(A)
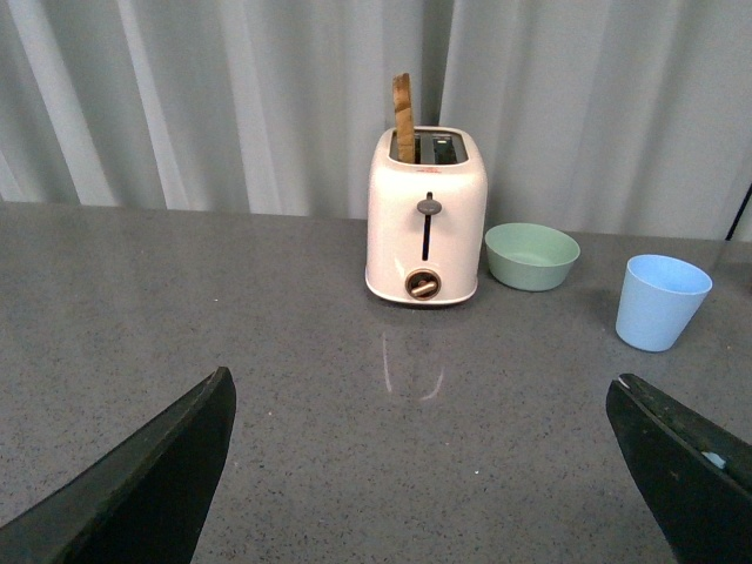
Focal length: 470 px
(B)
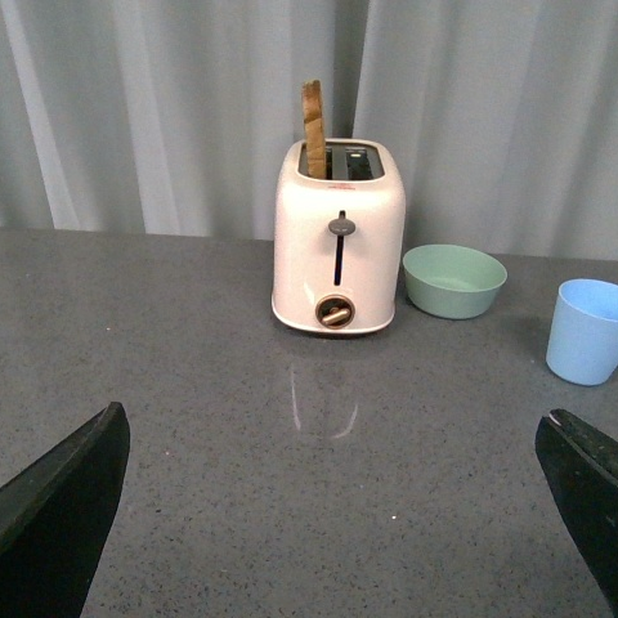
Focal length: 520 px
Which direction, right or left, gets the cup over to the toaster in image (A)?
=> left
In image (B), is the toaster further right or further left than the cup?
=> left
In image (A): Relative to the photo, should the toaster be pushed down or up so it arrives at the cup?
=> down
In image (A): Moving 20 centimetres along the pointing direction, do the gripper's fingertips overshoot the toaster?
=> no
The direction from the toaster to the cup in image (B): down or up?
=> down
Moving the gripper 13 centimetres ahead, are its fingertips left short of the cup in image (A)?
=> yes
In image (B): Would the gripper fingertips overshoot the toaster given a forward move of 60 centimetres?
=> yes
